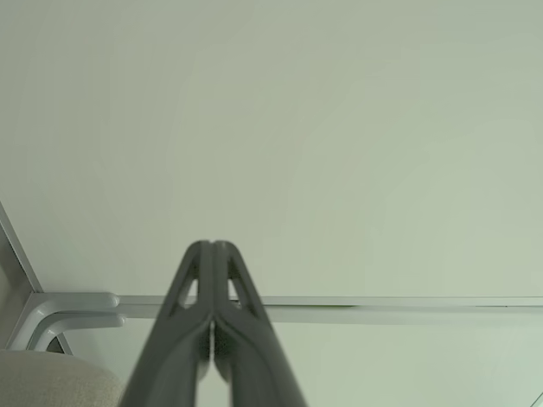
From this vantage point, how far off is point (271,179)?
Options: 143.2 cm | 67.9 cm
67.9 cm
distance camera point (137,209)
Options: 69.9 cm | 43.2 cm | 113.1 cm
69.9 cm
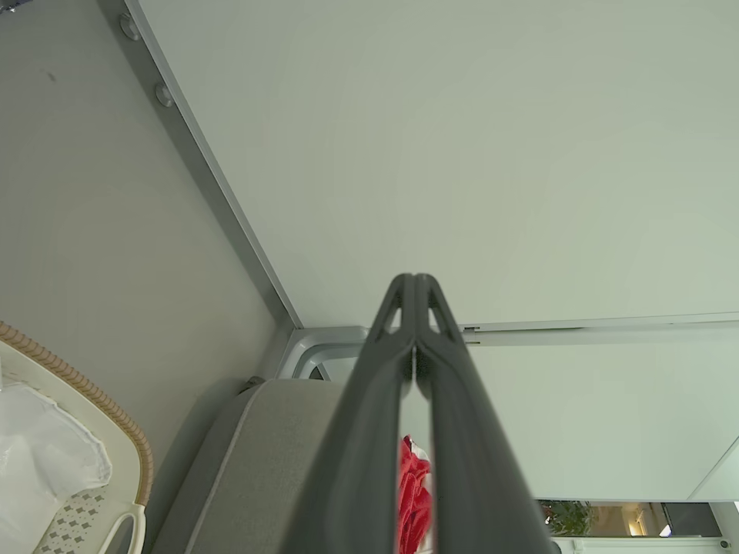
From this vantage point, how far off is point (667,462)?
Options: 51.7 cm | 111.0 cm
111.0 cm
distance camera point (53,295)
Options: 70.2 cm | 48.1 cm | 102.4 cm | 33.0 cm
48.1 cm
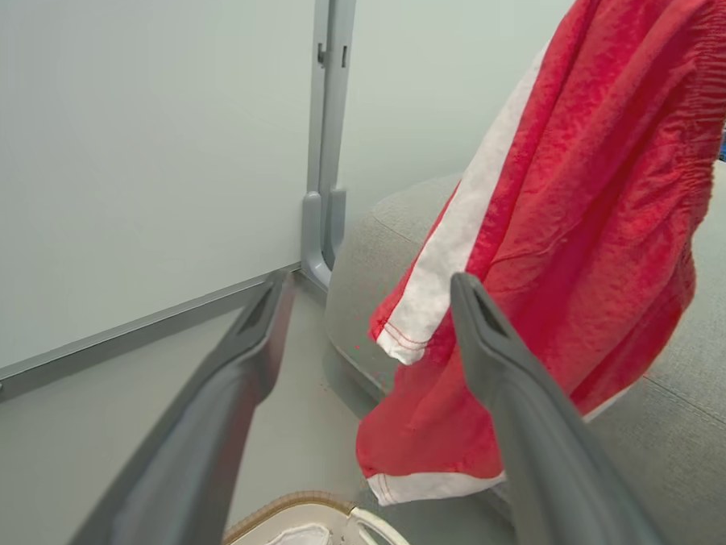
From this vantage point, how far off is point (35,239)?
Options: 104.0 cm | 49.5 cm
49.5 cm
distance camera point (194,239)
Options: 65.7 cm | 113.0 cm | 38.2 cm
65.7 cm
